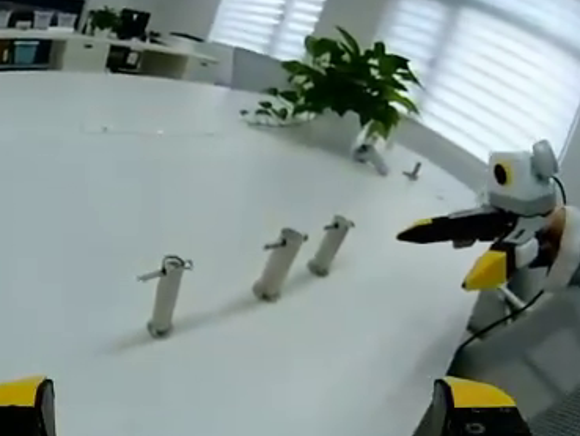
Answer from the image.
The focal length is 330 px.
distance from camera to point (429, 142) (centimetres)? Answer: 232.7 cm
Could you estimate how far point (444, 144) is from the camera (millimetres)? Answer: 2263 mm
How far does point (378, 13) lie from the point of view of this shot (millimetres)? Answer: 2441 mm
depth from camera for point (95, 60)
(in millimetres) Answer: 2208 mm
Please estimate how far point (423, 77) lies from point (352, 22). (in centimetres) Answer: 84.2 cm
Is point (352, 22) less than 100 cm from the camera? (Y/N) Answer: N
